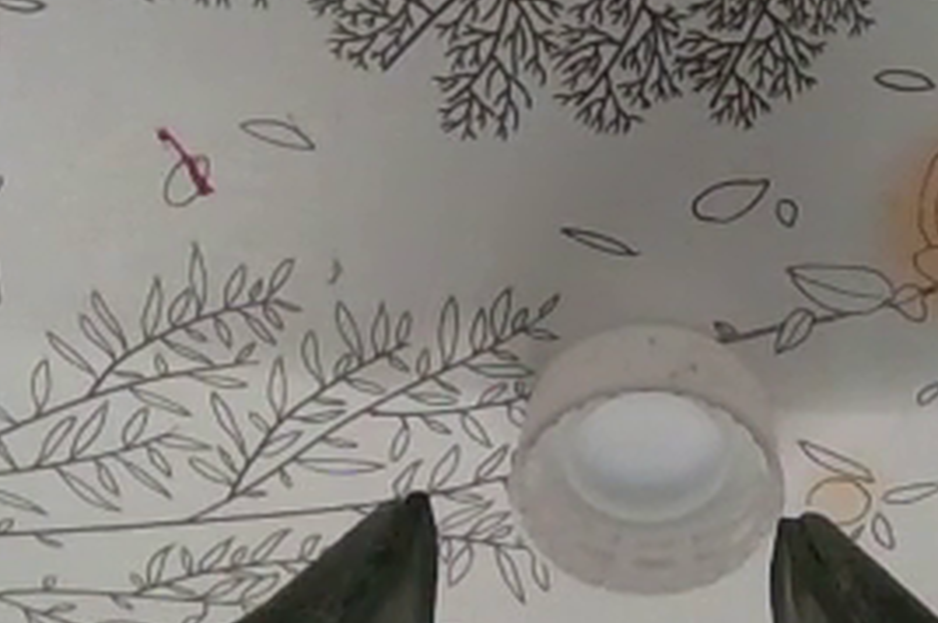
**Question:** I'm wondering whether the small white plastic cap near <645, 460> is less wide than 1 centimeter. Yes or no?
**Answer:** No.

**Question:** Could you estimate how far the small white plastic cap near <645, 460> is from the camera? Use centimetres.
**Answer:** Around 15 centimeters.

